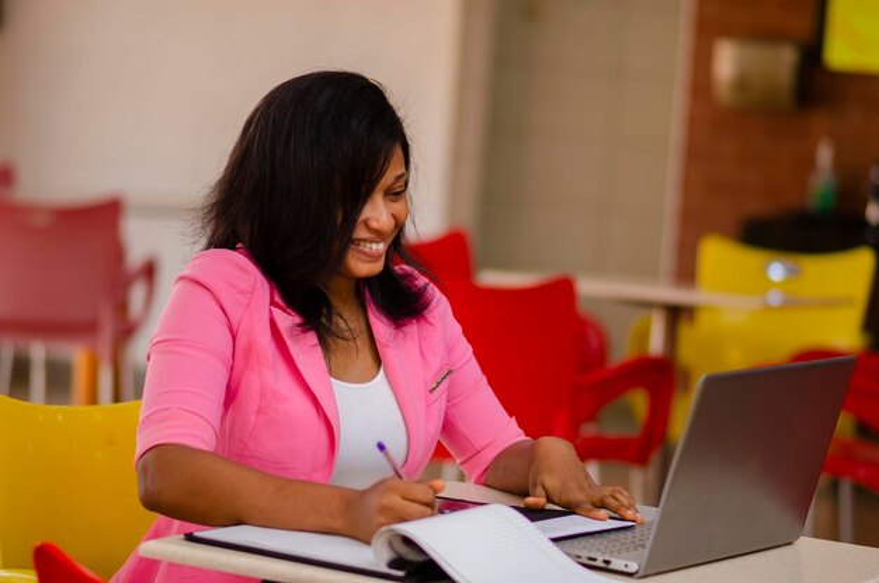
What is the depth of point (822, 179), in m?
7.80
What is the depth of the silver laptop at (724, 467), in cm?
188.0
